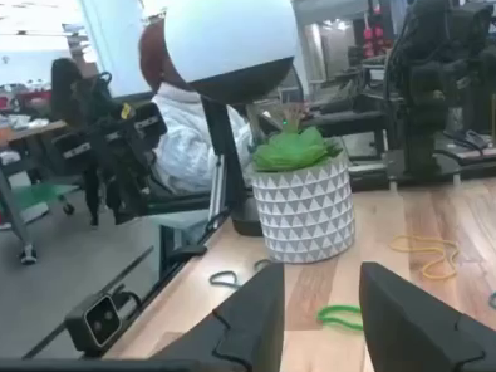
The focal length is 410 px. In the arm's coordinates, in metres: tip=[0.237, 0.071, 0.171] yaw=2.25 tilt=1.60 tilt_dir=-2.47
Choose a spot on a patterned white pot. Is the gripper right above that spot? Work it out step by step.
Patterned white pot: at (303, 197)
Going straight down, the gripper lands: below the image
Gap right in the image ~ -0.004 m
Gap up in the image ~ 0.385 m
Image right, in the arm's axes = (cos(yaw), sin(yaw)) = (cos(2.25), sin(2.25)) = (-0.628, 0.778)
Image up, in the arm's axes = (-sin(yaw), cos(yaw)) = (-0.778, -0.628)
Move = gap right * image right + gap up * image up = -0.004 * (-0.628, 0.778) + 0.385 * (-0.778, -0.628) = (-0.297, -0.245) m
Target = tip + move = (0.237, 0.071) + (-0.297, -0.245) = (-0.060, -0.174) m
Distance to move = sqrt((-0.297)**2 + (-0.245)**2) = 0.385 m
Lined up (within 0.02 m)? 0.385 >= 0.02, so no
